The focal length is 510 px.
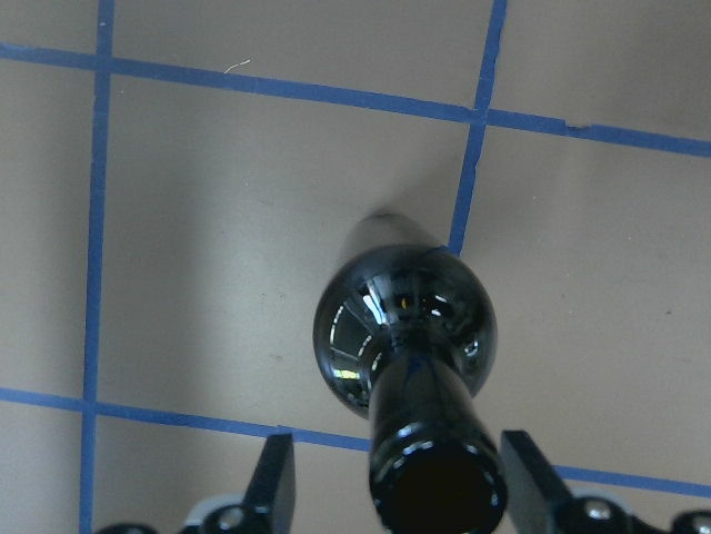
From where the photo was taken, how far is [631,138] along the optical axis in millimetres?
326

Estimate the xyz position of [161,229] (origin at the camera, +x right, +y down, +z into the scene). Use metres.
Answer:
(-0.135, -0.023, 0.346)

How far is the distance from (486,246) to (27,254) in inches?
12.32

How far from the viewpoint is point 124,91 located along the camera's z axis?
1.074ft

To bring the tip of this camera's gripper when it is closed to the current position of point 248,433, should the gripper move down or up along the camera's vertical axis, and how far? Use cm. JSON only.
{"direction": "down", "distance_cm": 6.4}

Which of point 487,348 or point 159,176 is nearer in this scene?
point 487,348

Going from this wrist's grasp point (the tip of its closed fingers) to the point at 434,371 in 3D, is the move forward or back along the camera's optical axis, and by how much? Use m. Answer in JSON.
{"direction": "back", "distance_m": 0.020}

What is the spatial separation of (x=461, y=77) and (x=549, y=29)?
0.060 metres

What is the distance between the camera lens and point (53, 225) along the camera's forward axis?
347 millimetres

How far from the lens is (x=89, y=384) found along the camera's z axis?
0.371m

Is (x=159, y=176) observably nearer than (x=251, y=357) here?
Yes

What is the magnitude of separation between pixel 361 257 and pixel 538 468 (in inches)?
4.03

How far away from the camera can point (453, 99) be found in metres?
0.324

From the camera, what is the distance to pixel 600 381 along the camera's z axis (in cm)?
36.2

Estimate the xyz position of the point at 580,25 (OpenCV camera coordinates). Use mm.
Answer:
(134, -146, 313)

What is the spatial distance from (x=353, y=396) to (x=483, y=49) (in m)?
0.236

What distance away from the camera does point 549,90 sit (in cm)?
32.1

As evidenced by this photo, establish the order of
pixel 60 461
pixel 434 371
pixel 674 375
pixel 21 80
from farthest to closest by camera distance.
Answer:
pixel 60 461, pixel 674 375, pixel 21 80, pixel 434 371

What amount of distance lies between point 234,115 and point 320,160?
0.202ft

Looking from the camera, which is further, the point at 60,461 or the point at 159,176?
the point at 60,461

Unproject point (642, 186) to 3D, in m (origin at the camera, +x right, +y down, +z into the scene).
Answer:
(0.182, -0.050, 0.333)

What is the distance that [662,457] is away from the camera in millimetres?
373

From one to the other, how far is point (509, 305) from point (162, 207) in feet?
0.797

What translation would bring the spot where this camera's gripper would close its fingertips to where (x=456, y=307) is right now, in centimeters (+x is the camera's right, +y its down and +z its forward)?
(2.3, -4.4, 2.4)

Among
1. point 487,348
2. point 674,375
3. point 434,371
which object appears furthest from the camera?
point 674,375

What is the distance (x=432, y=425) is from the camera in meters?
0.108

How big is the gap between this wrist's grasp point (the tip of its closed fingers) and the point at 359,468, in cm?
23.9
